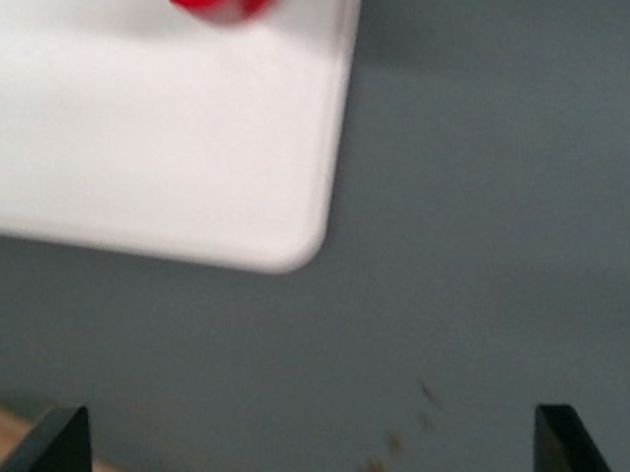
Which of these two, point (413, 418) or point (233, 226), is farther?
point (413, 418)

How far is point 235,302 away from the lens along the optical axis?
516 millimetres

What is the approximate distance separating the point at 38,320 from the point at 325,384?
0.655 feet

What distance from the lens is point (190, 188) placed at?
0.489 m

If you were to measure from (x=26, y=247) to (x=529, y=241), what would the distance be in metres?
0.332

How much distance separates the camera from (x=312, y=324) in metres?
0.521

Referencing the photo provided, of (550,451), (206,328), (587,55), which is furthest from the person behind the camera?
(206,328)

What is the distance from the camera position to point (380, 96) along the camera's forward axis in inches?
18.44

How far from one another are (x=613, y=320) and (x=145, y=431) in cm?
33.5

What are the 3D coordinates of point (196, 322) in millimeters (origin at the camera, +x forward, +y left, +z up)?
(522, 79, -57)

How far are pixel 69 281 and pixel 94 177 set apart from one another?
75 millimetres

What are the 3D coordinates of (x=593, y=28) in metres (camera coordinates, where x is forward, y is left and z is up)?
(0.451, -0.174, 0.129)

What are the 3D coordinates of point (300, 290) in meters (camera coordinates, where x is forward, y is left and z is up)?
(0.513, 0.009, -0.036)

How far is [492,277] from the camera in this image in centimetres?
50.8

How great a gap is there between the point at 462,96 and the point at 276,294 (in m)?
0.179

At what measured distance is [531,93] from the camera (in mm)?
466

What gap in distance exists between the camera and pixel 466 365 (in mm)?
530

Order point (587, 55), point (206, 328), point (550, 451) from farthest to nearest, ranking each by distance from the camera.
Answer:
1. point (206, 328)
2. point (587, 55)
3. point (550, 451)

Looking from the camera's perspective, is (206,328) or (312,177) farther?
(206,328)

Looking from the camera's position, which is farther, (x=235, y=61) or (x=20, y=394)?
(x=20, y=394)

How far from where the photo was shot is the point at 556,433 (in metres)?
0.125

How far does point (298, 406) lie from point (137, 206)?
0.179 meters

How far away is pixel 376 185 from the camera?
48.8 centimetres
